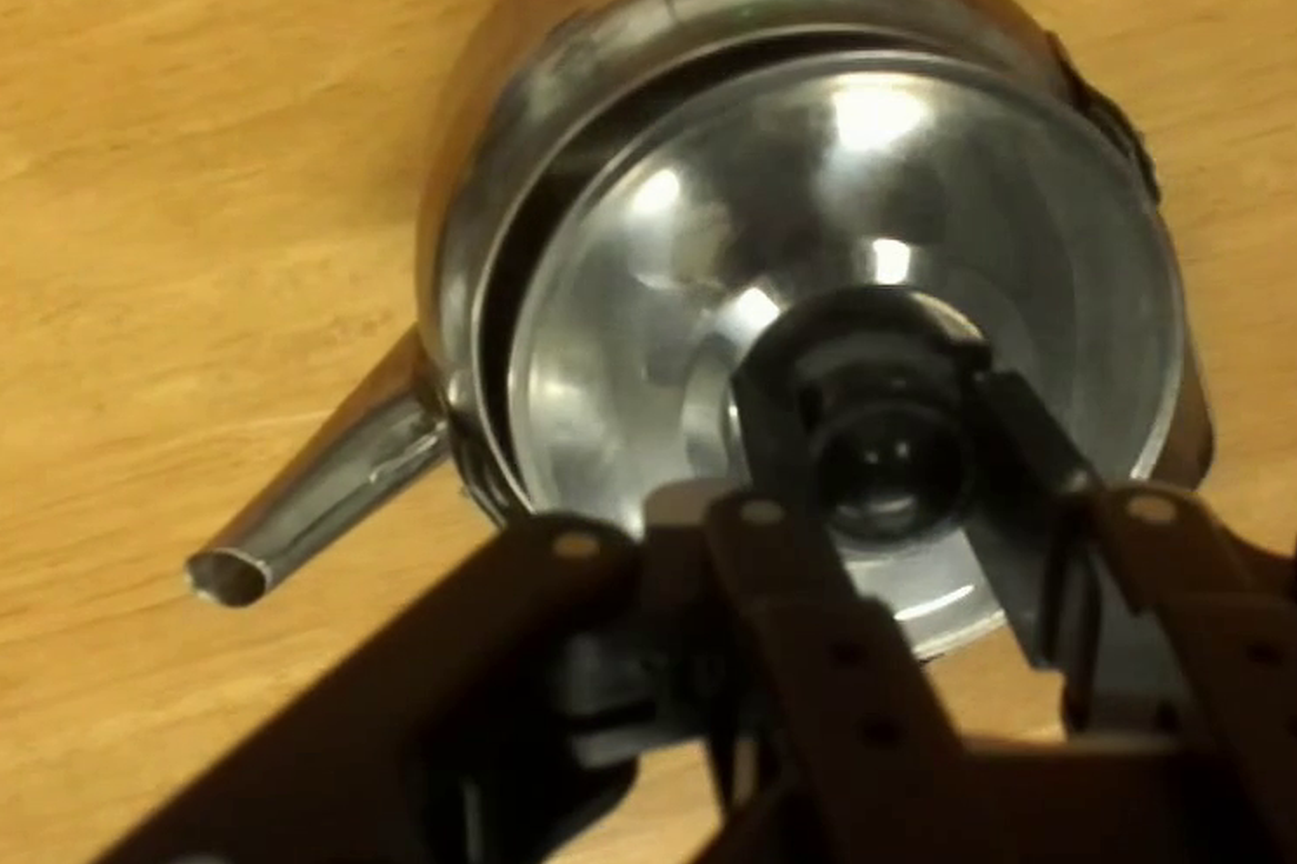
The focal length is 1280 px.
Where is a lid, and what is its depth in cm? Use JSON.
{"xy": [852, 169], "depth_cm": 16.4}
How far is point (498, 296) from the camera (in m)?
0.168
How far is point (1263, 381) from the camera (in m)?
0.292
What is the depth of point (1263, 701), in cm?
9.2
